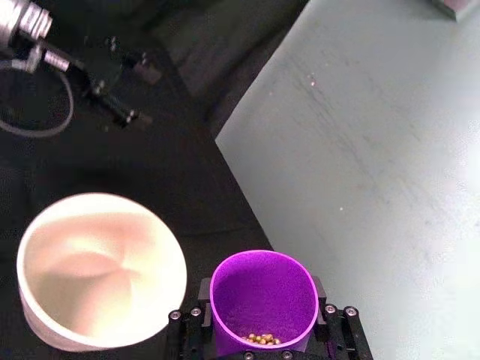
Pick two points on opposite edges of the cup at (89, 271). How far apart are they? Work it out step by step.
Physical size: about 13.2 cm
Edges: (19, 282), (183, 258)
Apparent size = sqrt((183 - 19)^2 + (282 - 258)^2) = 166 px
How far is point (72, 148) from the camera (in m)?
0.395
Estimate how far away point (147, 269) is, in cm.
30.4
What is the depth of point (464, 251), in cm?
57.6
